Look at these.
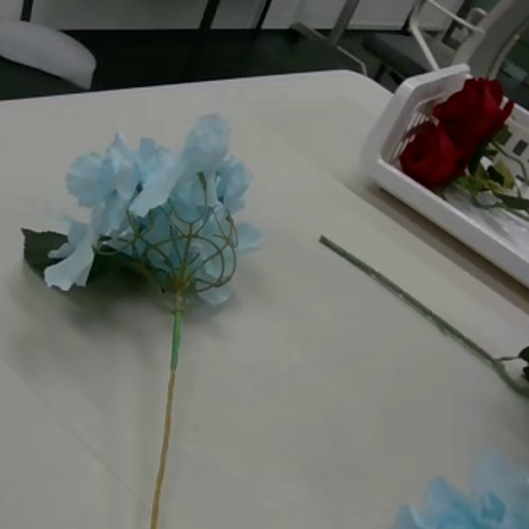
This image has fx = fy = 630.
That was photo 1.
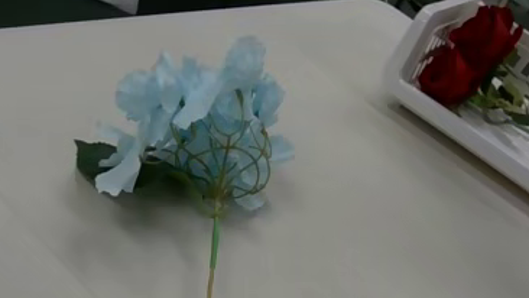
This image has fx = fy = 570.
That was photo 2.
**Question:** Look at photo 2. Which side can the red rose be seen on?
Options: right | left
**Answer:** right

